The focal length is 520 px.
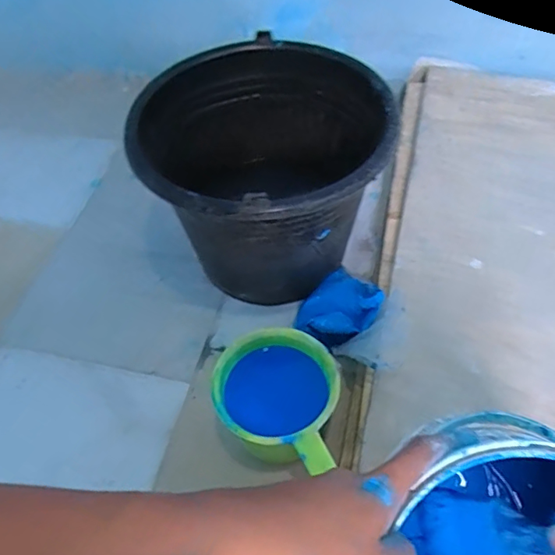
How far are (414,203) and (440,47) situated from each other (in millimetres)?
368

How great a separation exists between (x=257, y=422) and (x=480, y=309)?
0.303 metres

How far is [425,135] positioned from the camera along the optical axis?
0.802 metres

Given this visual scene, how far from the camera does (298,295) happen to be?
72.2cm

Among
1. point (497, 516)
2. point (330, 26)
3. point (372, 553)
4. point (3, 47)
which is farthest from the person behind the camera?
point (3, 47)

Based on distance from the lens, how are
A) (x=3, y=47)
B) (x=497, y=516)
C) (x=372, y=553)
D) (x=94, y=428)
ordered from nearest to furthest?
(x=372, y=553) → (x=497, y=516) → (x=94, y=428) → (x=3, y=47)

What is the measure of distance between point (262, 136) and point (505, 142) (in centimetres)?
36.8

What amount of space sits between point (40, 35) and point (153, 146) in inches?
21.96

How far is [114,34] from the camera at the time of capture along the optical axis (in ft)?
3.276

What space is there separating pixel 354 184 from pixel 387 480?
1.083ft

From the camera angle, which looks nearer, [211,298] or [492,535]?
[492,535]

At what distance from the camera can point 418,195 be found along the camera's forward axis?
73.9 cm

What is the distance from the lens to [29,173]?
962 millimetres

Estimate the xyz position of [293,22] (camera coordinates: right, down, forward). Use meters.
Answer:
(0.027, -0.431, 0.877)

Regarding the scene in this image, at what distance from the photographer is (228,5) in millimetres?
897

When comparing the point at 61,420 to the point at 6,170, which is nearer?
the point at 61,420

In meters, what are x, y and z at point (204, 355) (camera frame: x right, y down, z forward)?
(-0.099, 0.105, 0.705)

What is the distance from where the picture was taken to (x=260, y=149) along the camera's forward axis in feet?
2.505

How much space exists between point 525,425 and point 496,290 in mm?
294

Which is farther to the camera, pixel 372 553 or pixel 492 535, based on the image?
pixel 492 535

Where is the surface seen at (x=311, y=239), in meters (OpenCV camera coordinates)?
(0.040, -0.045, 0.617)

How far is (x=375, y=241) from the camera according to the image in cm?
79.4

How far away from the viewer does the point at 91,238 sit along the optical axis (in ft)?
2.716
